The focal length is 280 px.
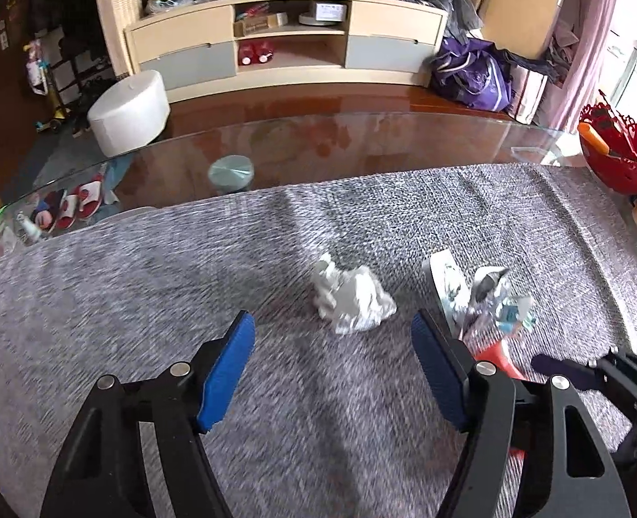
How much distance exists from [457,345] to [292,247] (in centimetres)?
13.4

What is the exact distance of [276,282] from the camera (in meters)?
0.181

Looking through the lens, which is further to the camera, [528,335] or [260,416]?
[528,335]

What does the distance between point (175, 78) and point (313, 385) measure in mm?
1346

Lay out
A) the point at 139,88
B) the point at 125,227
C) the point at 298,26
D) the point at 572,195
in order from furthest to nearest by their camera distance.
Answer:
the point at 298,26 → the point at 139,88 → the point at 572,195 → the point at 125,227

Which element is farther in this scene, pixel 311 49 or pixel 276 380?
pixel 311 49

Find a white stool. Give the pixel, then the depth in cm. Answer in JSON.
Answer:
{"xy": [127, 111], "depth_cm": 65.9}

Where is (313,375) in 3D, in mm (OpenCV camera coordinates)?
(-4, 67, 151)

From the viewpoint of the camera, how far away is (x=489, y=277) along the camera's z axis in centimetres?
13.8

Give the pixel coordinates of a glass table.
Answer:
(312, 142)

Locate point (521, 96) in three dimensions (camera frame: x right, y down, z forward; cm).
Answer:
(113.8, -90.7, 104.6)

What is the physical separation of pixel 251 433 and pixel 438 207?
0.220m

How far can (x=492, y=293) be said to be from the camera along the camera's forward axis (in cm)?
13.6

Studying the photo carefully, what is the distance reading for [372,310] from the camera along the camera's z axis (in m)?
0.141

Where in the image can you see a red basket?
[622,160]

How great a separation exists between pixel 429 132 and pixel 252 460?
364 millimetres

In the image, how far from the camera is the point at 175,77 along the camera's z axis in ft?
3.047

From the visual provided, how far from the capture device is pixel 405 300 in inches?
6.95

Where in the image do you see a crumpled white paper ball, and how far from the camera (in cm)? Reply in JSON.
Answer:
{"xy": [351, 298], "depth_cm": 13.7}

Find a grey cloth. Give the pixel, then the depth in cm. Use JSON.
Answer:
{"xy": [154, 286], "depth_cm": 17.4}

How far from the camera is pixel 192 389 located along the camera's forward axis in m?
0.071

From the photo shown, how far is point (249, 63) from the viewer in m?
1.045
